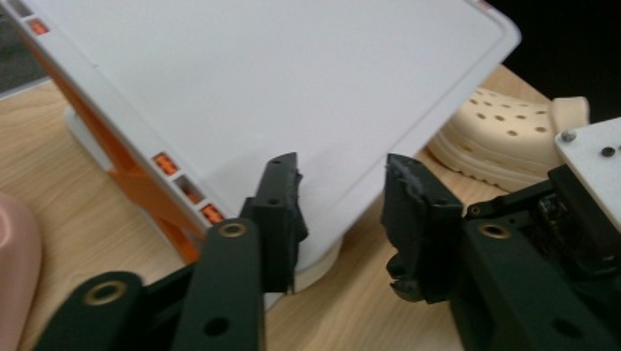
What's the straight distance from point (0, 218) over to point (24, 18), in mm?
My estimate is 152 mm.

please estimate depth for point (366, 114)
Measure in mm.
It's roughly 150 mm from the lens.

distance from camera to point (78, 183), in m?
The depth is 0.269 m.

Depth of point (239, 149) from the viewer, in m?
The camera is 0.122 m from point (239, 149).

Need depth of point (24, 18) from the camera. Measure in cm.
About 12.9 cm.

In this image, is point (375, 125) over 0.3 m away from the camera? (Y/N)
N

